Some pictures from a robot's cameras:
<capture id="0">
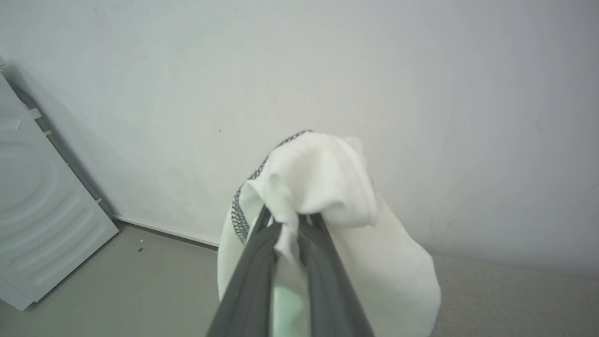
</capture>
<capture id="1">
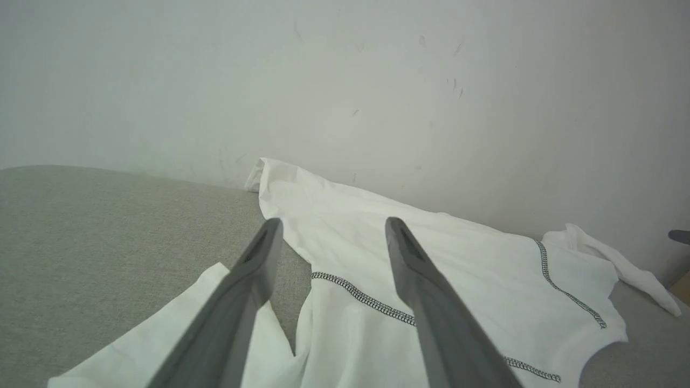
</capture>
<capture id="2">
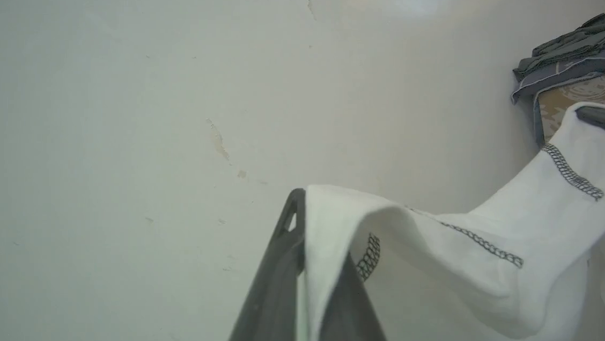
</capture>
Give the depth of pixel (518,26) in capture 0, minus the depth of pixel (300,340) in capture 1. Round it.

8 centimetres

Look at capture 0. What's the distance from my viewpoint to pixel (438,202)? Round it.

45 centimetres

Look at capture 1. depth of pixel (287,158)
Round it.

51 centimetres

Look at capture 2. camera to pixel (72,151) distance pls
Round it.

44 centimetres

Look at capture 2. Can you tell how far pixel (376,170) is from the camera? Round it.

62 centimetres

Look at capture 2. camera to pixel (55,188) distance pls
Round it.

43 centimetres

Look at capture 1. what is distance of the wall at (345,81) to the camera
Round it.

45 centimetres

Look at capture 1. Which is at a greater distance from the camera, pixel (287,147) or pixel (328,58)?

Pixel (287,147)

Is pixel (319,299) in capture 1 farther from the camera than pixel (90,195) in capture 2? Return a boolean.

False

